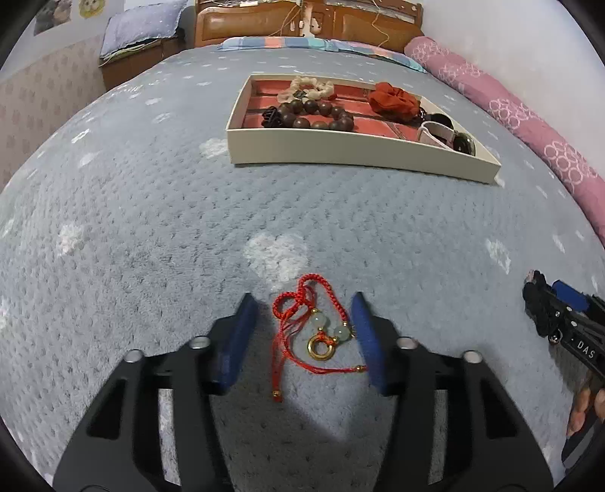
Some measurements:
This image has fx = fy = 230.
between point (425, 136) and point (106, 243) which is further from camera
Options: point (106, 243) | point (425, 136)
point (425, 136)
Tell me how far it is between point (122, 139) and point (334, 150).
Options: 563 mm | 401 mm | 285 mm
285 mm
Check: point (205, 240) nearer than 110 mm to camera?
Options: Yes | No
No
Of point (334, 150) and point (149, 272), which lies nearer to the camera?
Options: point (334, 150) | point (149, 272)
point (149, 272)
